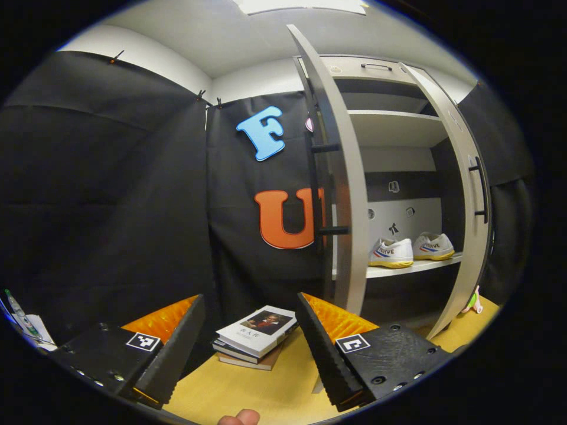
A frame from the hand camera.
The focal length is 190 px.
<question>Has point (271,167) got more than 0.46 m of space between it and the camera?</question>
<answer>Yes</answer>
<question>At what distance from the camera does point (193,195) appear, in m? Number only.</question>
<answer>0.806</answer>
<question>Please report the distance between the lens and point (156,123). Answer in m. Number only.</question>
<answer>0.602</answer>
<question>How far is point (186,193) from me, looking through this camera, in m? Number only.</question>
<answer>0.773</answer>
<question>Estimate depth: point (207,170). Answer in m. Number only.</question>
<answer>0.907</answer>
